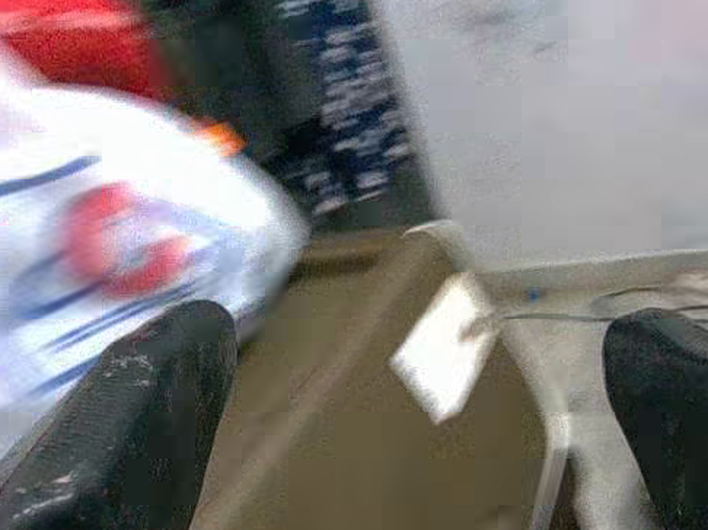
Let me know the depth of the point at (209, 246).
(A) 0.743 m
(B) 0.354 m
=> B
How far from the camera would you say the point at (137, 150) is?
(A) 0.097 m
(B) 0.359 m
(C) 0.150 m
(D) 0.232 m
=> B
Depth order question: does the point at (442, 453) come after the point at (236, 206) going away from the camera?
(A) No
(B) Yes
=> A
